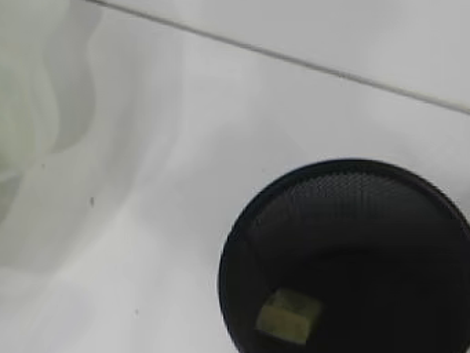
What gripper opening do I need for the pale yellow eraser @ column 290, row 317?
Looks like 2.2cm.
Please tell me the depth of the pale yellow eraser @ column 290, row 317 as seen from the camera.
27.9cm from the camera.
